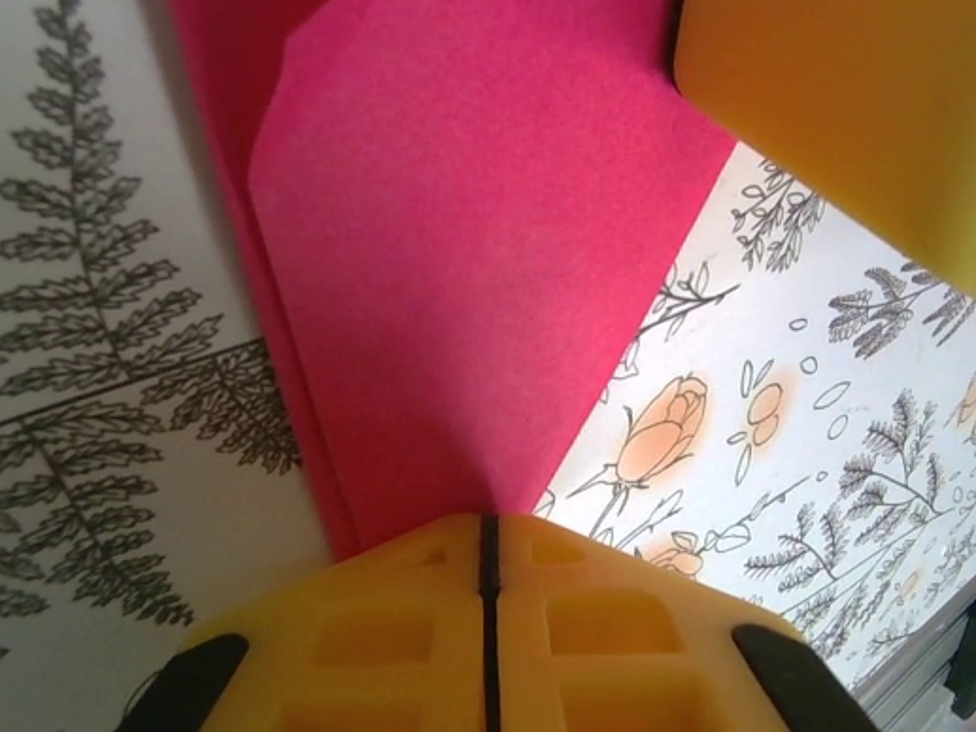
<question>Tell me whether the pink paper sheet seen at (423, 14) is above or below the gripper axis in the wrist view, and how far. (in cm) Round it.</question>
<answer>up by 6</answer>
